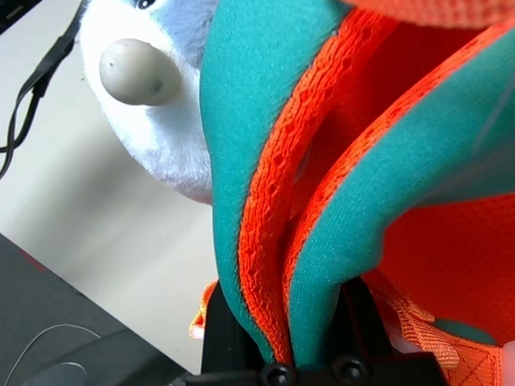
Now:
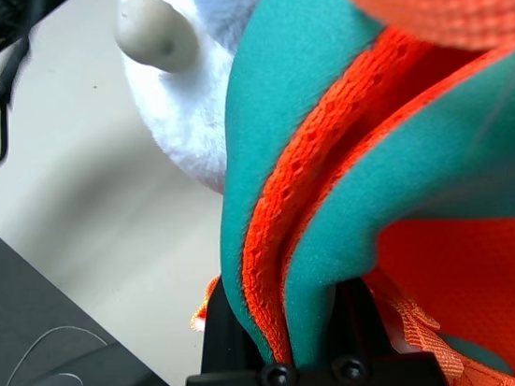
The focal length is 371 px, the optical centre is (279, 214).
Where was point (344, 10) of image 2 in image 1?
moved
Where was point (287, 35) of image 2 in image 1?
moved
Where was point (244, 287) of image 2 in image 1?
on the gripper
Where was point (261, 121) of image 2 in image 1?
moved
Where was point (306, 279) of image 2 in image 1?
moved
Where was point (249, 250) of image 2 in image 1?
moved
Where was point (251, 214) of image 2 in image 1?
moved
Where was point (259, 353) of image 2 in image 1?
on the gripper
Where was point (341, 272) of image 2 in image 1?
on the gripper
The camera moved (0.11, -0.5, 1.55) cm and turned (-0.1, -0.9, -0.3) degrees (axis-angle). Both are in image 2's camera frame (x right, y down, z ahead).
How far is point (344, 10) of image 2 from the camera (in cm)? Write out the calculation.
In image 1: it moved, so can't triangulate
Depth ~ 4.9 cm
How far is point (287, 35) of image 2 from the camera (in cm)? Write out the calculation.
In image 1: it moved, so can't triangulate
Depth ~ 5.3 cm
